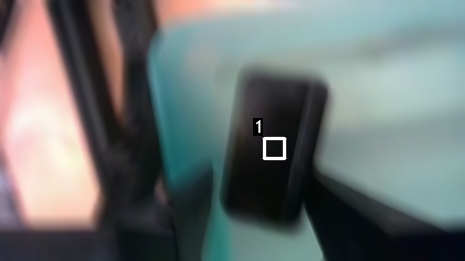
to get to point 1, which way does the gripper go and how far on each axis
Point 1 is 0.004 m right, 0.022 m up and 0.020 m back.

